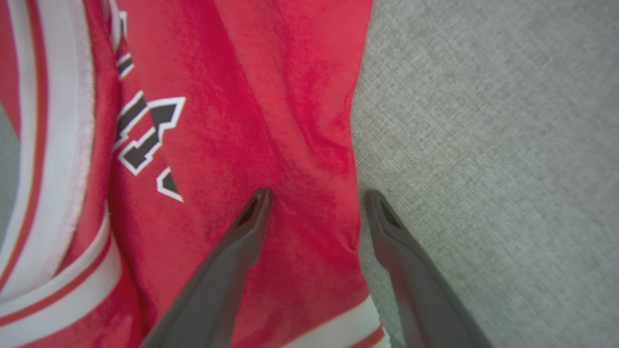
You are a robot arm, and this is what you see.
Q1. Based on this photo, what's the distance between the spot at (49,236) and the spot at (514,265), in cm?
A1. 18.7 cm

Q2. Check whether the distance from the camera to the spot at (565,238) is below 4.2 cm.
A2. no

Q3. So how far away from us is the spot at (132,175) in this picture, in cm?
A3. 9.7 cm

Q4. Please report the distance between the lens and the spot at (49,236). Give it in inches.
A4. 3.5 in

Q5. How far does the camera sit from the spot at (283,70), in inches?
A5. 3.5 in

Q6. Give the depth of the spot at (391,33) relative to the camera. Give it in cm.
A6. 9.0 cm

